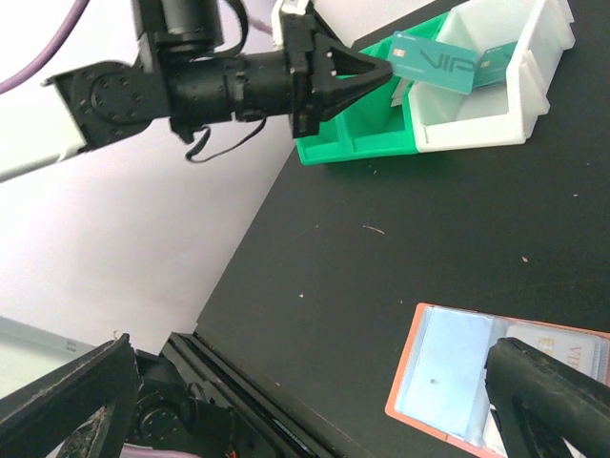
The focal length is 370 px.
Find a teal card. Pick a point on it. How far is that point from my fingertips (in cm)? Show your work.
Where the fingertips would meet: at (311, 360), depth ≈ 9.6 cm
Teal card: at (417, 59), depth ≈ 35.6 cm
Ahead = object depth - fingertip depth = 35.6 - 9.6 = 26.0 cm
Right of the fingertips ≈ 10.9 cm
Down from the fingertips ≈ -19.7 cm
Straight-line distance = sqrt(ahead^2 + right^2 + down^2) = sqrt(26.0^2 + 10.9^2 + (-19.7)^2) = 34.4 cm
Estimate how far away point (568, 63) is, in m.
0.387
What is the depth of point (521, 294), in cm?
29.9
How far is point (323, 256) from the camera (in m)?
0.509
